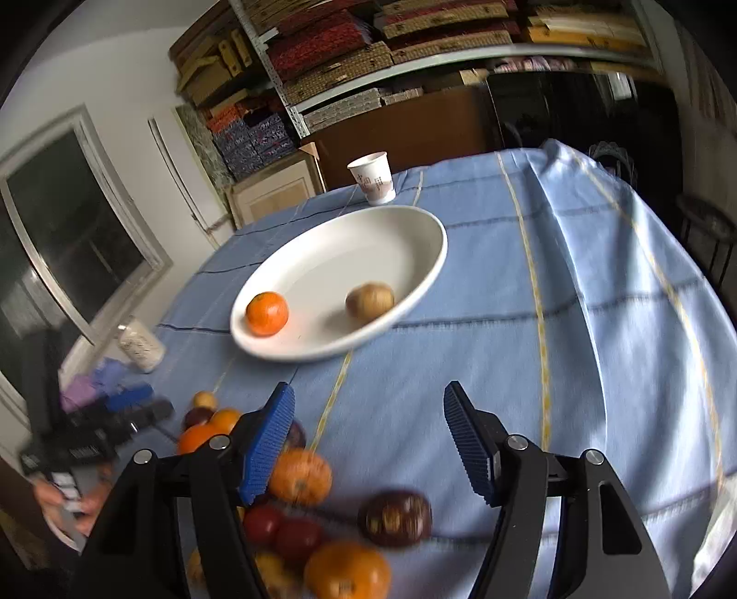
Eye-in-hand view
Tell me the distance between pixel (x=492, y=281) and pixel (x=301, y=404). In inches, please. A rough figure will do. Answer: 8 inches
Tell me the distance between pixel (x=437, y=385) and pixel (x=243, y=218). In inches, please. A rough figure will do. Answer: 65 inches
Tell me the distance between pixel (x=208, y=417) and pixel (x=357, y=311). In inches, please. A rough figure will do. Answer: 7 inches
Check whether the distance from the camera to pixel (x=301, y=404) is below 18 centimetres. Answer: no
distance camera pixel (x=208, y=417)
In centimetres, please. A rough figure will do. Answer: 22 centimetres
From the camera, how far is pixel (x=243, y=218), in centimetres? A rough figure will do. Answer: 151 centimetres
